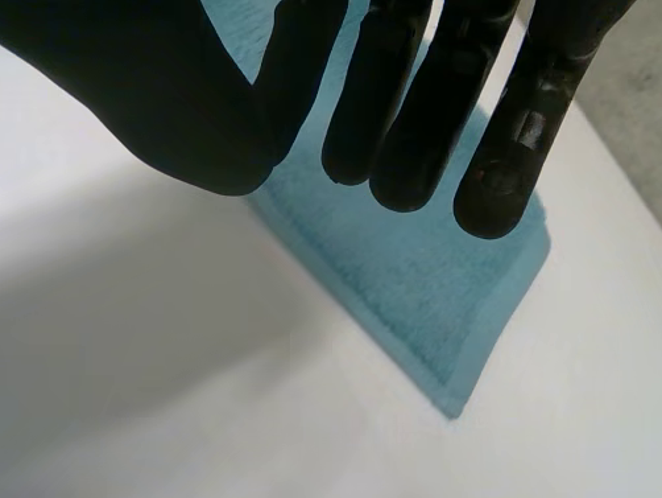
Query: Can you tell how far pixel (306, 182) is from the camera? Reply in plain English.
Result: That's 10.0 inches.
Query: I'd like the distance from the camera to pixel (660, 424). Reply in plain English.
Result: 15.3 inches from the camera.
Query: Pixel (268, 321) or pixel (595, 138): which one is nearer the camera? Reply in plain English.
Result: Pixel (268, 321), it seems.
Query: Is it pixel (143, 190) or pixel (302, 259) that's farther from the camera? Reply in plain English.
Result: Looks like pixel (302, 259).
Query: Please tell me the depth of pixel (306, 345) as seen from the camera. Reply in plain English.
Result: Close to 8.7 inches.
Query: I want to know how far pixel (143, 190) is from pixel (306, 182). Reply in plain English.
Result: My estimate is 3.2 inches.
Query: Please compute the straight-line distance between pixel (302, 259) and pixel (268, 321). Reply in plain English.
Result: My estimate is 1.4 inches.
